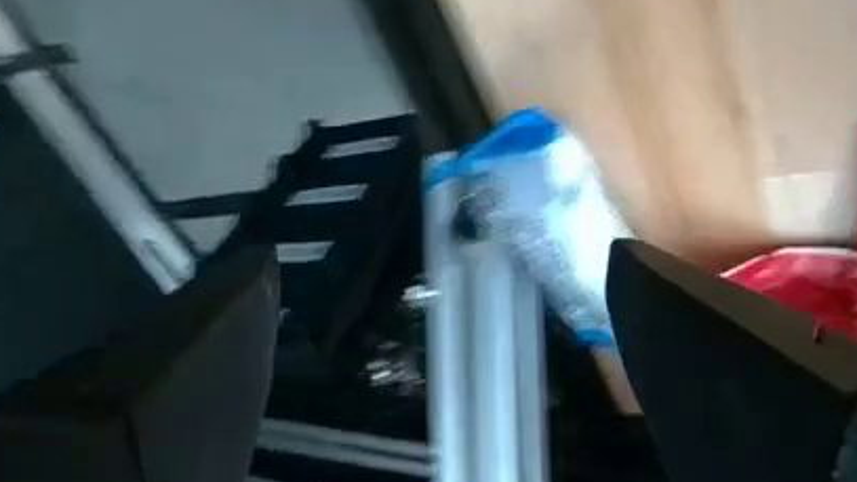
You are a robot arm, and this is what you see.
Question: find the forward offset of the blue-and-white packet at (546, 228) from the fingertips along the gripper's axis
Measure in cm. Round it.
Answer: 4 centimeters.

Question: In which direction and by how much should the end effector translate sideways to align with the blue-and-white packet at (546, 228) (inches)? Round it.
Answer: 1 inch to the right.

